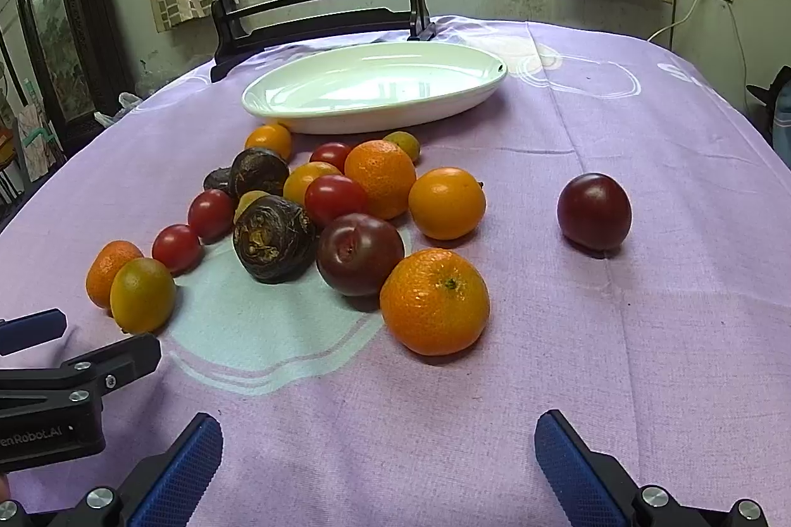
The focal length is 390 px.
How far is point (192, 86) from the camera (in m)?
0.529
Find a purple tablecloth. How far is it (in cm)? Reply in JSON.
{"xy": [664, 380], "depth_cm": 13.0}
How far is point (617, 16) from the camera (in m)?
0.729
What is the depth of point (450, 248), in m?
0.198
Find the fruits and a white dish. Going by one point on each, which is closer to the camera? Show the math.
Fruits: pixel (314, 217), depth ≈ 18.6 cm
White dish: pixel (372, 89), depth ≈ 35.2 cm
Depths: 18.6 < 35.2
Closer to the camera: fruits
